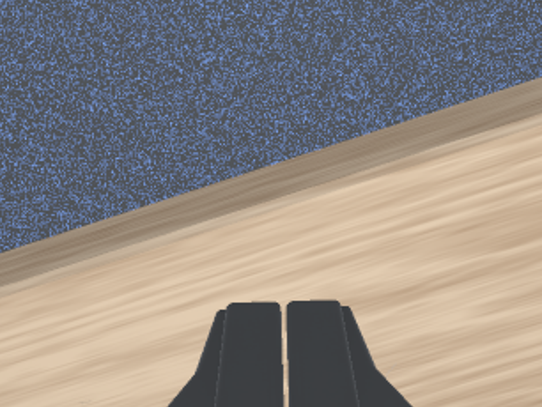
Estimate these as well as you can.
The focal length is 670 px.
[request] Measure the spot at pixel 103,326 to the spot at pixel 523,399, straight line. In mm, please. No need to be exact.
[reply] approx. 110 mm
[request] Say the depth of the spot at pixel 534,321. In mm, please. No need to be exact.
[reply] approx. 174 mm
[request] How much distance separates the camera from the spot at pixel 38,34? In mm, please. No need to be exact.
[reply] approx. 816 mm
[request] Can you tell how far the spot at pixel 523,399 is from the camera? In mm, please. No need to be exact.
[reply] approx. 182 mm
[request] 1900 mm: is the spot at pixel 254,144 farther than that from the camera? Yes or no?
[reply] no
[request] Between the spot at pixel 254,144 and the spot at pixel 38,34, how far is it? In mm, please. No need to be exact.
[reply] approx. 302 mm
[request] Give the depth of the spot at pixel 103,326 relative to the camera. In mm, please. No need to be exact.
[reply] approx. 173 mm
